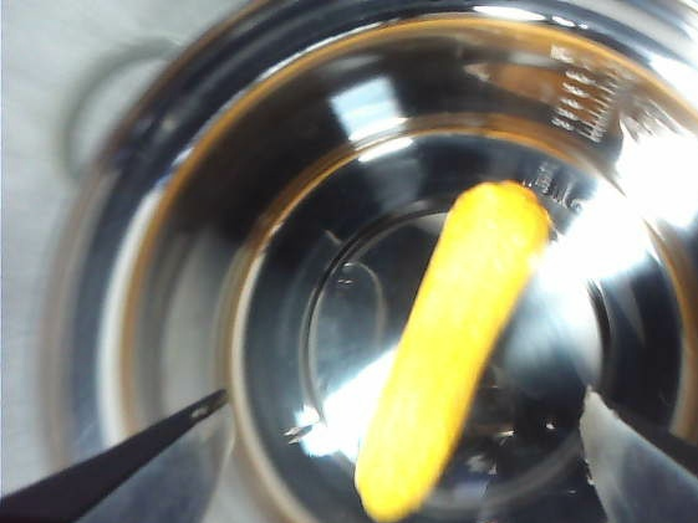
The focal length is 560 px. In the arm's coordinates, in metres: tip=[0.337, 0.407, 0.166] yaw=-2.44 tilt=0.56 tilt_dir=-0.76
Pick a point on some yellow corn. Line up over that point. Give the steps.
Yellow corn: pixel (451, 341)
Going straight down, the gripper lands at: (419, 404)
Gap right in the picture ~ 0.012 m
Gap up in the picture ~ 0.023 m
Picture right, in the arm's axes = (cos(yaw), sin(yaw)) = (cos(-2.44), sin(-2.44)) = (-0.764, -0.645)
Picture up, in the arm's axes = (-sin(yaw), cos(yaw)) = (0.645, -0.764)
Move = gap right * picture right + gap up * picture up = 0.012 * (-0.764, -0.645) + 0.023 * (0.645, -0.764) = (0.006, -0.025) m
Goal = tip + move = (0.337, 0.407) + (0.006, -0.025) = (0.343, 0.382) m
Length of the move = sqrt(0.006**2 + (-0.025)**2) = 0.026 m
Lined up already (within 0.02 m)? 0.026 >= 0.02, so no
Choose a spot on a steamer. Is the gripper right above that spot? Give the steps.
Steamer: pixel (148, 250)
Going straight down, the gripper lands at: (419, 404)
Gap right in the picture ~ -0.089 m
Gap up in the picture ~ 0.050 m
Picture right, in the arm's axes = (cos(yaw), sin(yaw)) = (cos(-2.44), sin(-2.44)) = (-0.764, -0.645)
Picture up, in the arm's axes = (-sin(yaw), cos(yaw)) = (0.645, -0.764)
Move = gap right * picture right + gap up * picture up = -0.089 * (-0.764, -0.645) + 0.050 * (0.645, -0.764) = (0.100, 0.019) m
Goal = tip + move = (0.337, 0.407) + (0.100, 0.019) = (0.437, 0.426) m
Length of the move = sqrt(0.100**2 + 0.019**2) = 0.102 m
Lined up (within 0.02 m)? 0.102 >= 0.02, so no
